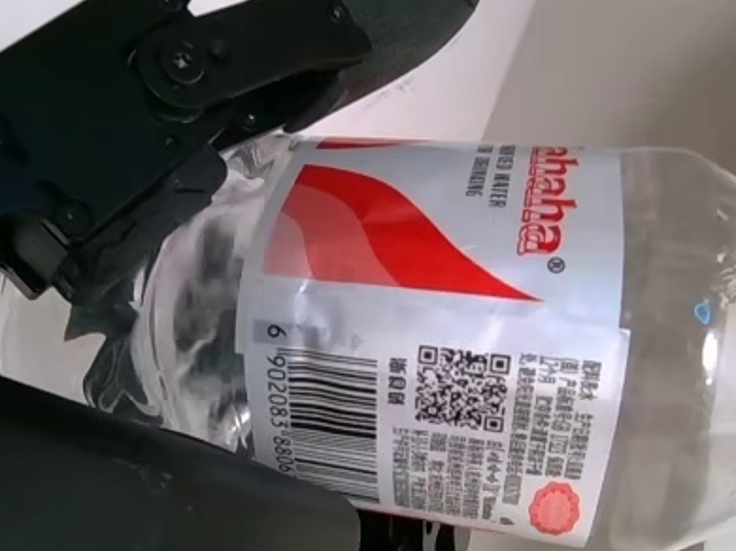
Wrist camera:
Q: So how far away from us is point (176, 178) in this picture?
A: Approx. 8.4 cm.
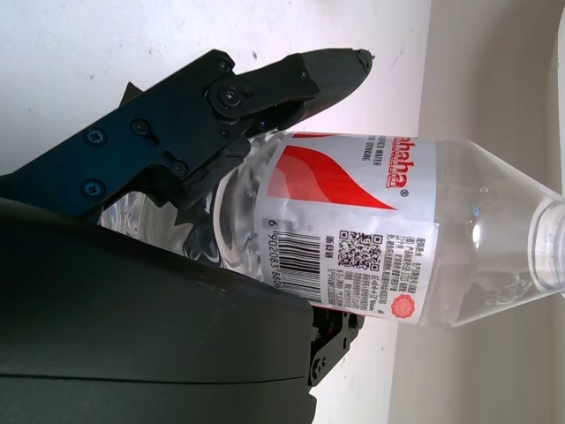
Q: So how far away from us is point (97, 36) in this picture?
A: Approx. 13.7 cm.
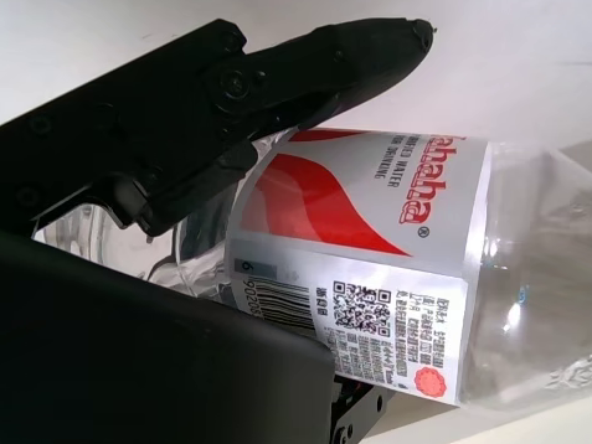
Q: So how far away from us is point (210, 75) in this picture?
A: Approx. 8.3 cm.
